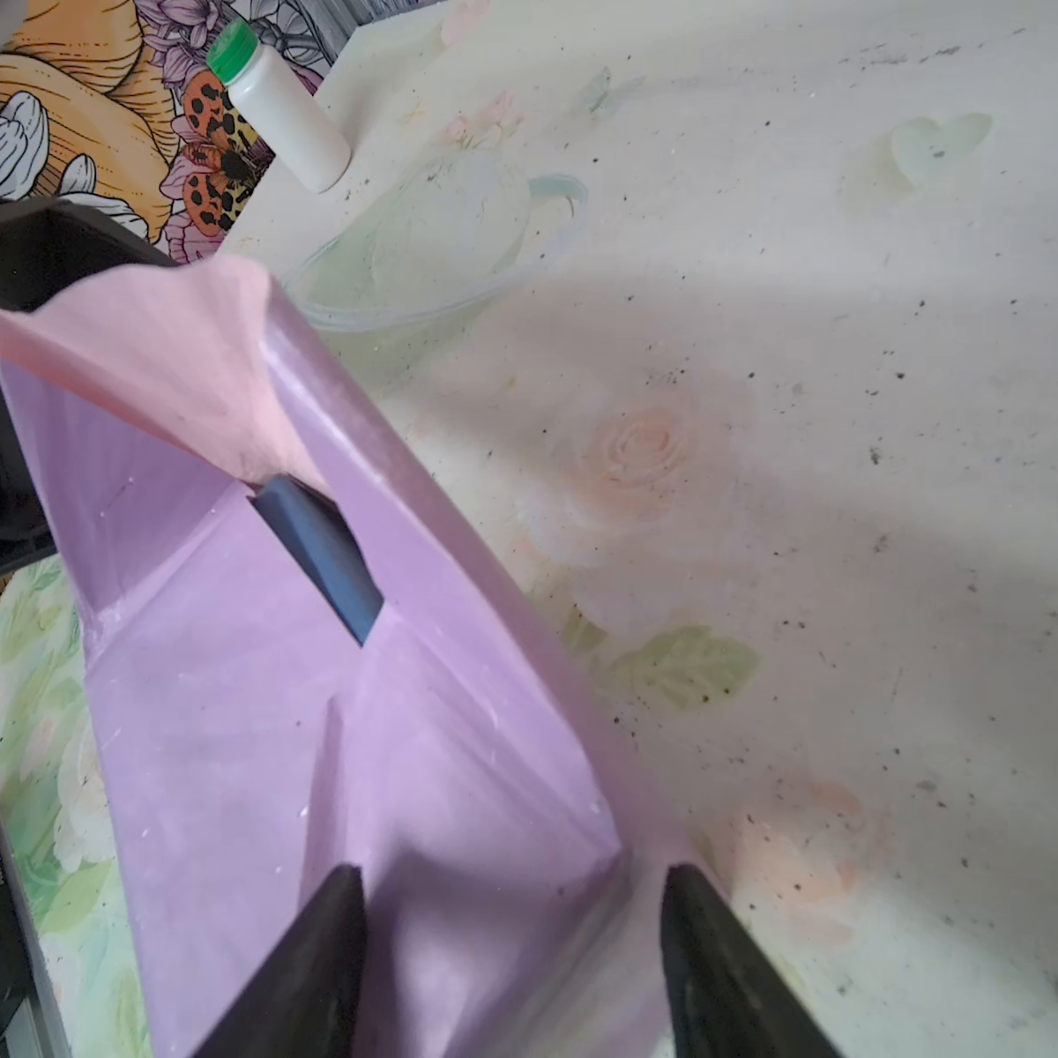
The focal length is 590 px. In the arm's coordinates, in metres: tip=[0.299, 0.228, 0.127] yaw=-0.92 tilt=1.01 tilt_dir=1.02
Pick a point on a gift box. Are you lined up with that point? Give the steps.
Gift box: at (316, 552)
Where the gripper would land if lowered vertically: (508, 899)
Gap right in the image ≈ -0.040 m
Gap up in the image ≈ 0.062 m
Image right, in the arm's axes = (cos(yaw), sin(yaw)) = (cos(-0.92), sin(-0.92)) = (0.606, -0.796)
Image up, in the arm's axes = (-sin(yaw), cos(yaw)) = (0.796, 0.606)
Move = gap right × image right + gap up × image up = -0.040 × (0.606, -0.796) + 0.062 × (0.796, 0.606) = (0.025, 0.069) m
Goal = tip + move = (0.299, 0.228) + (0.025, 0.069) = (0.324, 0.297) m
Distance to move = √(0.025² + 0.069²) = 0.073 m
Lined up (within 0.02 m)? 0.073 ≥ 0.02, so no
